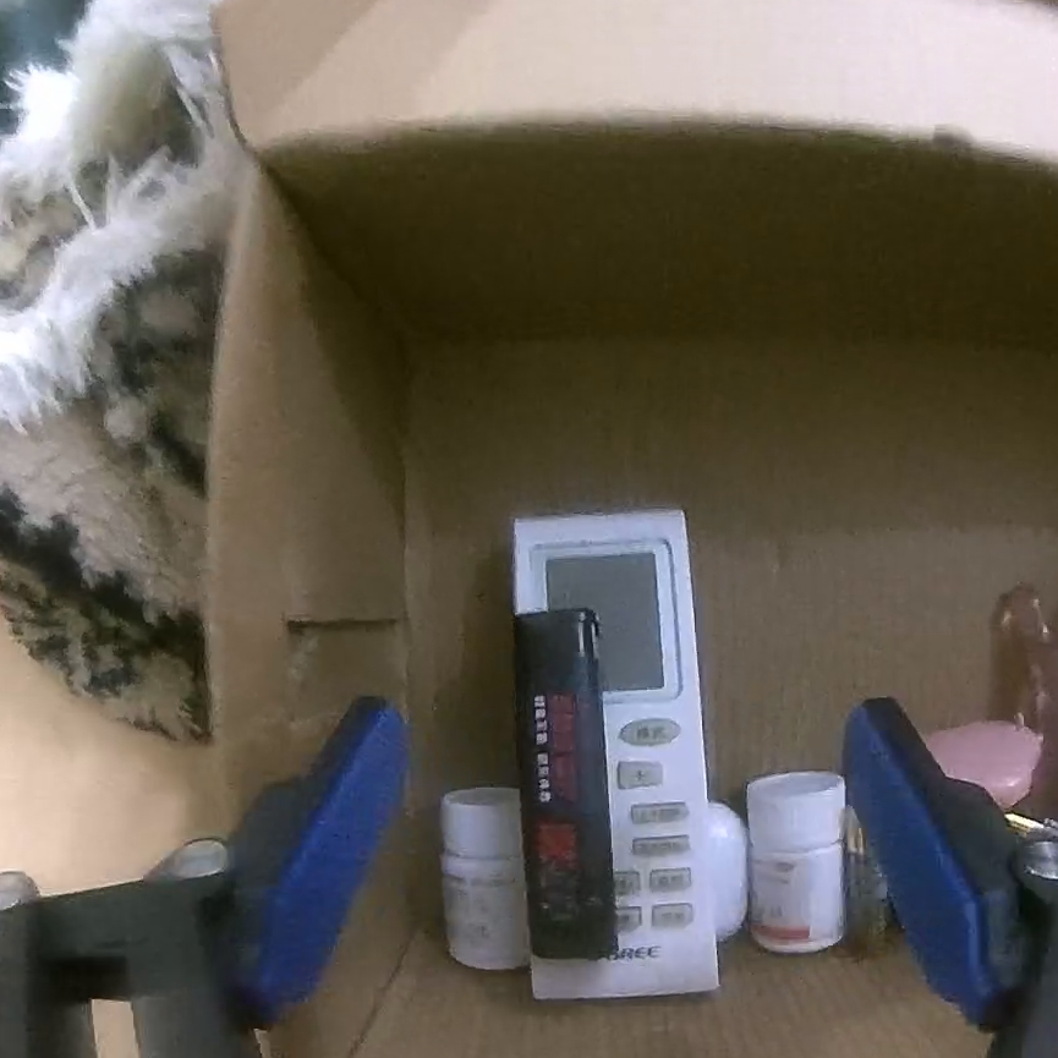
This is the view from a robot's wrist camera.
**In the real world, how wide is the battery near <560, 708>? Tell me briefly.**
Close to 0.019 metres.

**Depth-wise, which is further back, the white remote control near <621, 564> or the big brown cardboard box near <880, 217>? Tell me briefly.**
Farther: the white remote control

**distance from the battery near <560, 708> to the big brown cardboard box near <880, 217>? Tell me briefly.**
Somewhere around 0.126 metres.

